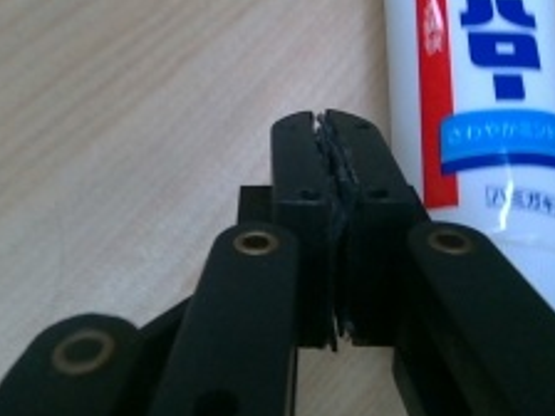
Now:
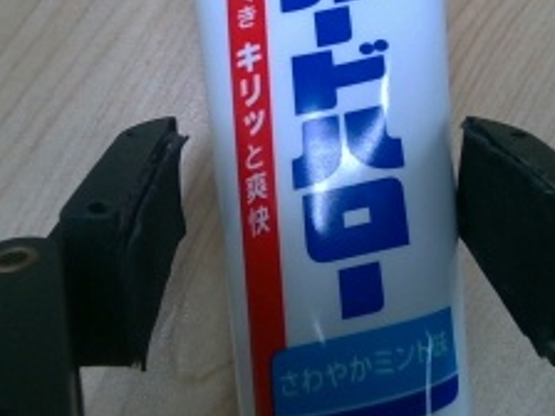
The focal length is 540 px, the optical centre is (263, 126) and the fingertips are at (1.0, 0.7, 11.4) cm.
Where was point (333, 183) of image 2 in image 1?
[489, 29]
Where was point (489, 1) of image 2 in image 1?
out of view
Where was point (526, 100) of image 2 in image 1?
out of view
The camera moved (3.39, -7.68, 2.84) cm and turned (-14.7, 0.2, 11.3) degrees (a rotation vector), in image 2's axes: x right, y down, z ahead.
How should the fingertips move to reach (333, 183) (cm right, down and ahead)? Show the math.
Match in image 1: (489, 29)
Lens distortion: small
With the camera's turn undone = (489, 29) rotated by (14.7, -0.2, -11.3) degrees = (468, -172)
Shift in y = -172 - 183 = -355 px
Pixels from centre = -172 - 126 = -298 px
Depth = (focal length * move down - pixels from centre * move ahead) / shift = (540 * (-7.68) - (-298) * 2.84) / (-355) = (-4147.2 - (-846.32)) / (-355) = -3300.88 / (-355) = 9.3 cm
Right of the camera = (x - centre x) * depth / focal length = (333 - 263) * 9.3 / 540 = 1.2 cm
Down from the camera = (y - centre y) * depth / focal length = (183 - 126) * 9.3 / 540 = 1.0 cm
Offset = (right, down, depth) - fingertips = (1.2, 1.0, 9.3) - (1.0, 0.7, 11.4) = (0.2, 0.3, -2.1) cm
Would closing now pinch that exact spot? yes
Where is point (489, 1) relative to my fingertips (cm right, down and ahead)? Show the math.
Match in image 1: out of view, so can't triangulate
Depth by eye: about 12.7 cm
Right of the camera = (x - centre x) * depth / focal length = (489 - 263) * 12.7 / 540 = 5.3 cm
Down from the camera = (y - centre y) * depth / focal length = (1 - 126) * 12.7 / 540 = -2.9 cm
Offset = (right, down, depth) - fingertips = (5.3, -2.9, 12.7) - (1.0, 0.7, 11.4) = (4.3, -3.6, 1.3) cm
Would closing now pinch that exact spot? no
